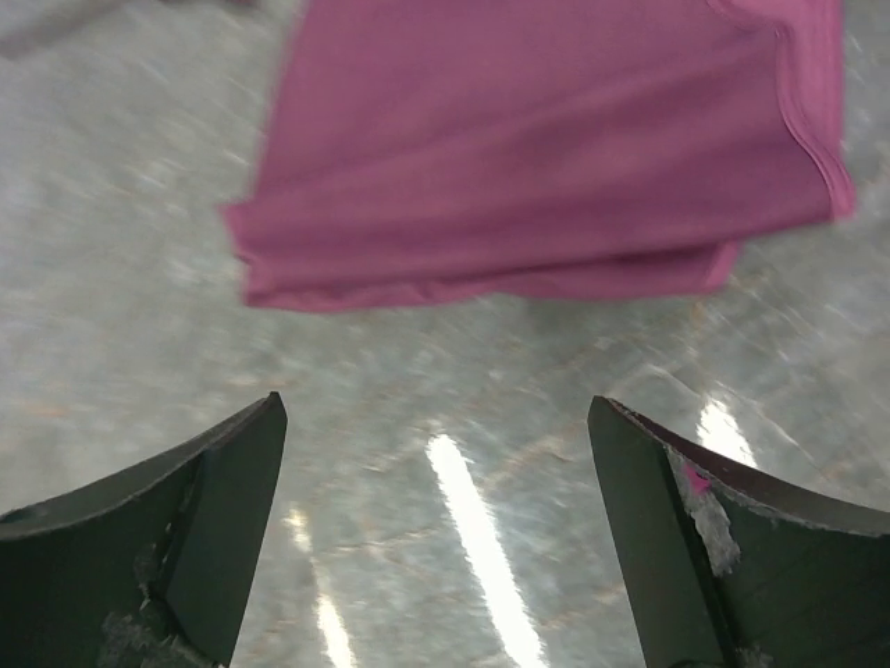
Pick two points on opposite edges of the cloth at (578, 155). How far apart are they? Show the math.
True size: about 26.1 cm
Endpoints: (263, 155), (840, 155)
Size in the image = 840 - 263 = 577 px
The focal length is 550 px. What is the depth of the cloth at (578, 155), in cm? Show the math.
Distance from the camera = focal length * true size / size in the image = 550 * 26.1 / 577 = 24.9 cm
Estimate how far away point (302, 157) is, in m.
0.27
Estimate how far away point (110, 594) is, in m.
0.07
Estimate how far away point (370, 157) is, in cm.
25.9
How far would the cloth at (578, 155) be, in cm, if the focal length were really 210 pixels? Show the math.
Distance from the camera = focal length * true size / size in the image = 210 * 26.1 / 577 = 9.5 cm
